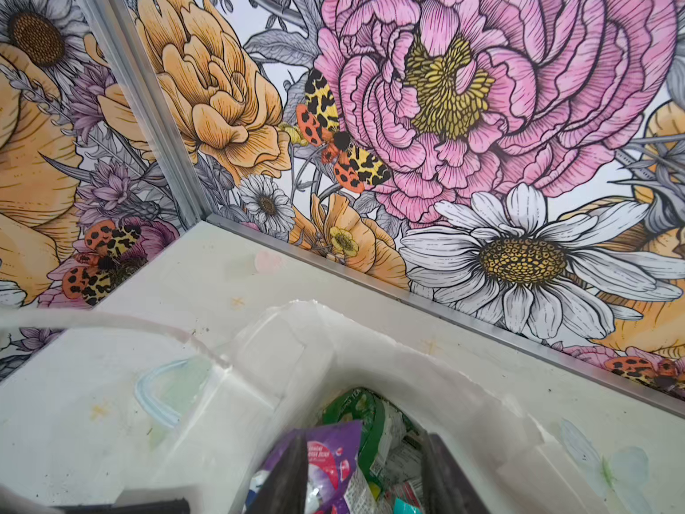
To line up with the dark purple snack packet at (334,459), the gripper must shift left.
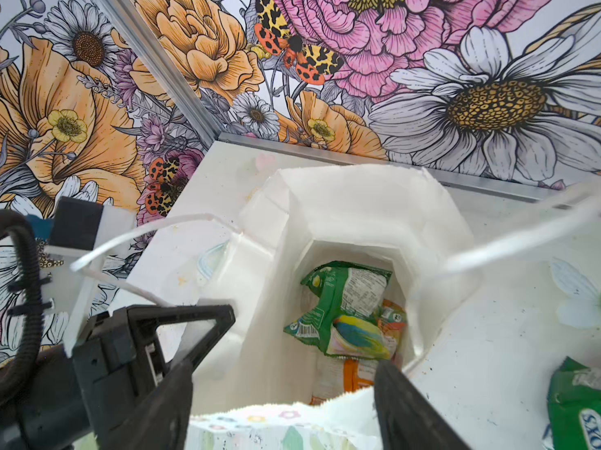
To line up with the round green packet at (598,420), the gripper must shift right.
